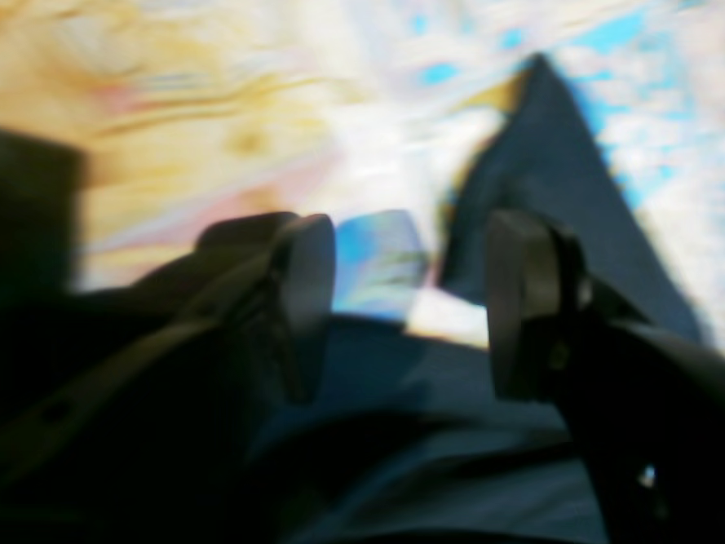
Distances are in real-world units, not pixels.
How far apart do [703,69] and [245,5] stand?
0.840 ft

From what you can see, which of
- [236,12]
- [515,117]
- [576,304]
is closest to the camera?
[576,304]

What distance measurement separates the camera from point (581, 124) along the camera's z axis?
0.186 m

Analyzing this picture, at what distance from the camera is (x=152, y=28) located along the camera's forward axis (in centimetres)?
11.5

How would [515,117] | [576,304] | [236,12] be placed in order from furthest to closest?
[515,117], [236,12], [576,304]

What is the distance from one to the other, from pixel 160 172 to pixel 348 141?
0.053 m

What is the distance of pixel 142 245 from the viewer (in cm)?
11.8

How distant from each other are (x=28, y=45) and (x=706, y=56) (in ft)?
1.014

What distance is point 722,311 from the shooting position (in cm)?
26.0

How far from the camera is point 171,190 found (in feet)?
0.391

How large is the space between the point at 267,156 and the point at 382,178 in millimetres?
37

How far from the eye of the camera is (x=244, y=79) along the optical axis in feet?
0.408

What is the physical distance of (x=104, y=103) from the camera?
112mm

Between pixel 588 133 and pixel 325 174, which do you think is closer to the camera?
pixel 325 174

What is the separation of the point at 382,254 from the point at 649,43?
18.5 centimetres

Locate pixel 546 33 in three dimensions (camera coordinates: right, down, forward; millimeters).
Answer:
(76, -98, 172)

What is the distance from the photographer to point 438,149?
0.502 ft

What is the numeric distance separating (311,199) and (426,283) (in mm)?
50

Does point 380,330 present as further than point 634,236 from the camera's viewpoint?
No

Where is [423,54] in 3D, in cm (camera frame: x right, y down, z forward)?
(2.1, -7.4, 14.8)

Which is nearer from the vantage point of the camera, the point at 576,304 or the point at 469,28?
the point at 576,304

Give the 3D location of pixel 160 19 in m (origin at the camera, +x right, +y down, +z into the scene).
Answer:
(-0.049, -0.062, 0.115)

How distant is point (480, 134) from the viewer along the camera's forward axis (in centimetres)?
16.1
